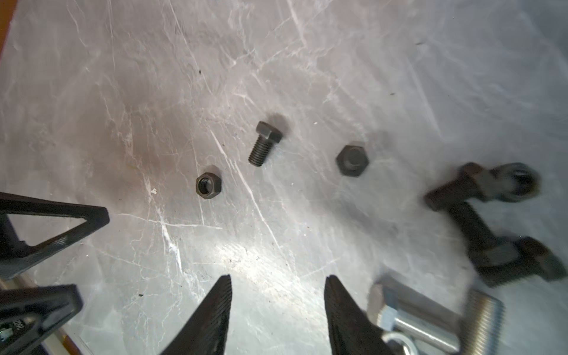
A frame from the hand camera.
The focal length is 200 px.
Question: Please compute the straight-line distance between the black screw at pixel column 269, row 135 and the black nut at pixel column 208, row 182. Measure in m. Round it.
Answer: Approximately 0.08 metres

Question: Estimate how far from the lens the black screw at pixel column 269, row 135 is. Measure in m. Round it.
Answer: Approximately 0.16 metres

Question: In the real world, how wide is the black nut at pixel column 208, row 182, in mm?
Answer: Approximately 24 millimetres

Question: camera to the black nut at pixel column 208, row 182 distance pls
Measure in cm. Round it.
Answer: Approximately 19 centimetres

